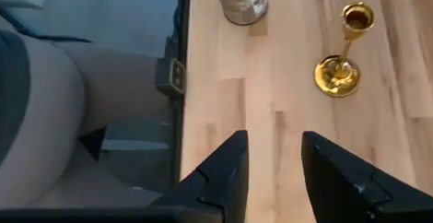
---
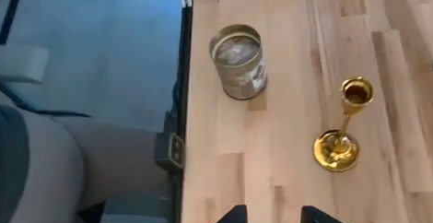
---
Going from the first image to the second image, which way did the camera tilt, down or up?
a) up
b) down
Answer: a
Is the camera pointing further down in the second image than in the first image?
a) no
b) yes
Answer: a
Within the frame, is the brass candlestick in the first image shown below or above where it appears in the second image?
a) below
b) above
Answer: b
